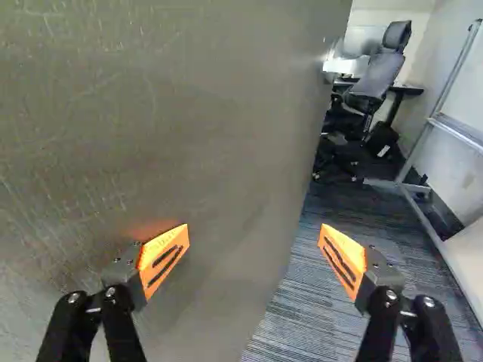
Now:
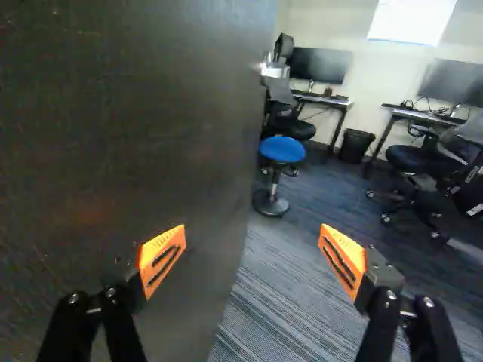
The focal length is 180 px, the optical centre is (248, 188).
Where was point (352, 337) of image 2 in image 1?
[299, 278]
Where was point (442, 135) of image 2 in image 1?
[343, 95]
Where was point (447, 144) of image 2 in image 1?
[348, 102]
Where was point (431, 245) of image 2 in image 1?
[352, 188]
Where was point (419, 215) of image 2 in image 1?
[341, 166]
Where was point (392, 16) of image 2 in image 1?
out of view
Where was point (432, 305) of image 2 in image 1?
on the gripper
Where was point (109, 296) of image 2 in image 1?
on the gripper
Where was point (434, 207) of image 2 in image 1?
[352, 157]
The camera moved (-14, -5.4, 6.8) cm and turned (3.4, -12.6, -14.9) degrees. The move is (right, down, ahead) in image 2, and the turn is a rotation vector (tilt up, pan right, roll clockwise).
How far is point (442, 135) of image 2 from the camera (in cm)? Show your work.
Match in image 1: (343, 95)
Lens distortion: too large to triangulate
Estimated depth ≈ 141.5 cm
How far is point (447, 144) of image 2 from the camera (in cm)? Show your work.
Match in image 1: (348, 102)
Lens distortion: too large to triangulate
Estimated depth ≈ 139.0 cm
